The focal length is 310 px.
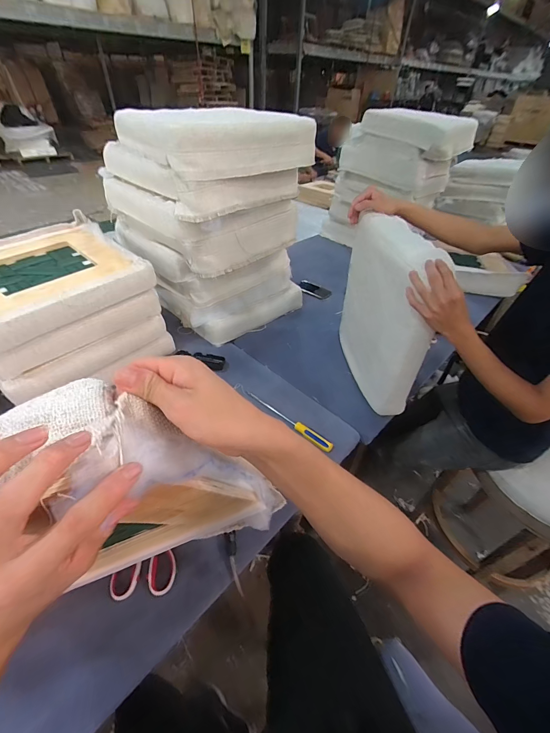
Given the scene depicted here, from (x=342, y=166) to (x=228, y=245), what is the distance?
133.5cm

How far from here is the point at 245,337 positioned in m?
1.23

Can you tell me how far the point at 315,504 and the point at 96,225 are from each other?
42.04 inches

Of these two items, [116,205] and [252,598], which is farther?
[252,598]

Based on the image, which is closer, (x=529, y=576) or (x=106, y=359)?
(x=106, y=359)

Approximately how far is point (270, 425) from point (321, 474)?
0.07m

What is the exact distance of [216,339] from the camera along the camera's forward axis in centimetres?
116.1

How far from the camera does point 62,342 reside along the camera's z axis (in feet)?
2.62

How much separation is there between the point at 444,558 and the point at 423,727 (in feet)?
1.36

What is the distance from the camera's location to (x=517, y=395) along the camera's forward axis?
2.109 ft

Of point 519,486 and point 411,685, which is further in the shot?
point 519,486

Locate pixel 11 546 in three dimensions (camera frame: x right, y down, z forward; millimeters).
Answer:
(-157, 107, 187)

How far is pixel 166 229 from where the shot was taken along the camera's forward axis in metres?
0.89

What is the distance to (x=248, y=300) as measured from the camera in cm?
118.2

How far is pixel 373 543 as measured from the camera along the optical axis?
0.32 meters

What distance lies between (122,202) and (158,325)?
15.99 inches

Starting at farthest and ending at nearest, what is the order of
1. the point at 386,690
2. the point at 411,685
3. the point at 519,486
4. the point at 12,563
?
1. the point at 519,486
2. the point at 411,685
3. the point at 386,690
4. the point at 12,563

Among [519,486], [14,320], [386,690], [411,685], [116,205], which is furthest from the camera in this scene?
[116,205]

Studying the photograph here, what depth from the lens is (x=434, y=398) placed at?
108.5cm

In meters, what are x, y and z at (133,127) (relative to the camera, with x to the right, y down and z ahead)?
(-0.394, -0.665, 0.874)

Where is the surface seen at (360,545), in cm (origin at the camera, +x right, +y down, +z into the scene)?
(8.8, 18.3, 32.1)

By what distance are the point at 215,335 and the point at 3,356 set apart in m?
0.60

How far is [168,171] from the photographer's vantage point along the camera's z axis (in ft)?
2.57
